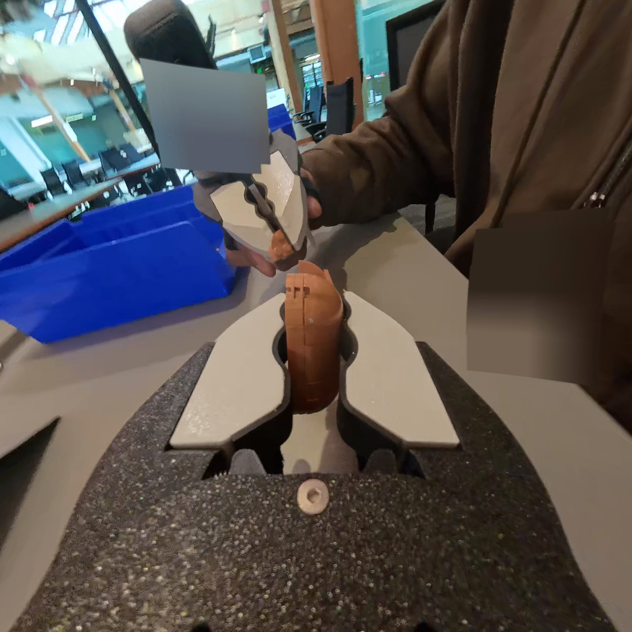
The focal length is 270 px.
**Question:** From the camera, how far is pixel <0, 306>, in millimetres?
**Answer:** Around 303mm.

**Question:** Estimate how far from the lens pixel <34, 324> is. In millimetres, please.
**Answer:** Its depth is about 328mm.

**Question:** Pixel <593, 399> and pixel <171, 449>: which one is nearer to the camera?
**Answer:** Pixel <171, 449> is closest.

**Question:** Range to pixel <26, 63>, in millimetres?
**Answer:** The depth is 4383mm.

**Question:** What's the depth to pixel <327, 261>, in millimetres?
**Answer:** It's 351mm away.

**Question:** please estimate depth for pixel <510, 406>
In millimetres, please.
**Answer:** Around 164mm.

